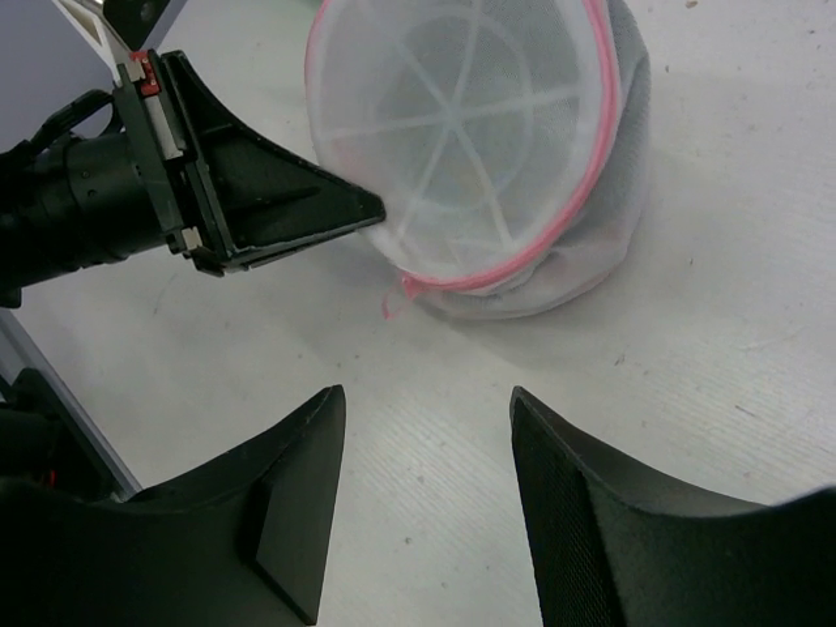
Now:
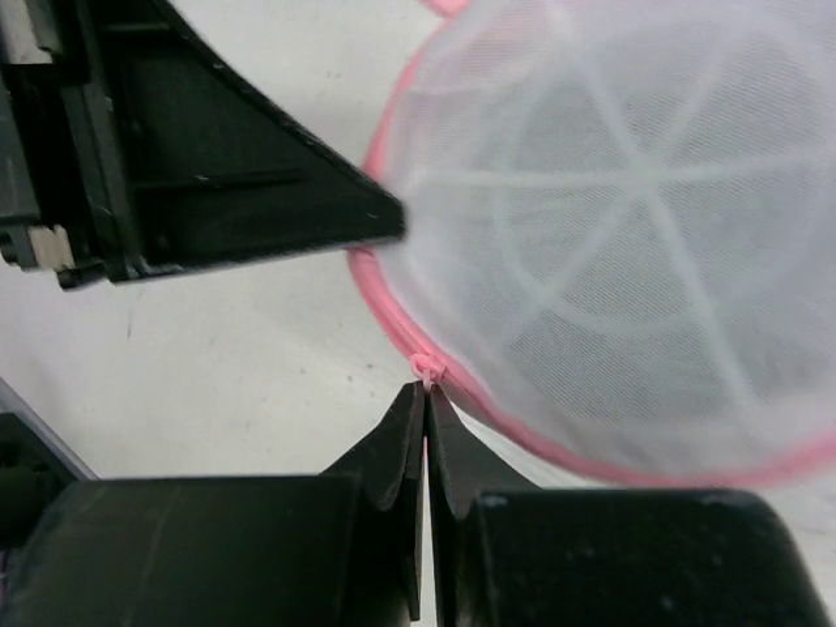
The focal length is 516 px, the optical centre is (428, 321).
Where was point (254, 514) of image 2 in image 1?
on the gripper
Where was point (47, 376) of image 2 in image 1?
[75, 343]
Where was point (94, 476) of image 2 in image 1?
[99, 434]
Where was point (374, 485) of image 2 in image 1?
on the gripper
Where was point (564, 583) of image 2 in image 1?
on the gripper
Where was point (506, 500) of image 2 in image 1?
on the gripper
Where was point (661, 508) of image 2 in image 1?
on the gripper
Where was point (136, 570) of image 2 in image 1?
on the gripper
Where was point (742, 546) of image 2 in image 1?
on the gripper
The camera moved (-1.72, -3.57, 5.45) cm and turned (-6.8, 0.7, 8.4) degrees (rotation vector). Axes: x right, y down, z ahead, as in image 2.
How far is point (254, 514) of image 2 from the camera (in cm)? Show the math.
Same point in image 1: it moves with the camera, so can't triangulate
Estimated depth ~ 3.3 cm
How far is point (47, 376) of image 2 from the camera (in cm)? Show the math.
Same point in image 1: (75, 343)
Lens distortion: small
With the camera's turn undone = (75, 343) rotated by (6.8, -0.7, -8.4) degrees = (70, 334)
Shift in y = 334 - 376 = -42 px
Pixels from centre = 334 - 321 = 13 px
Depth = (focal length * move down - pixels from centre * move ahead) / shift = (516 * (-3.57) - 13 * 5.45) / (-42) = (-1842.12 - 70.85) / (-42) = -1912.97 / (-42) = 45.5 cm
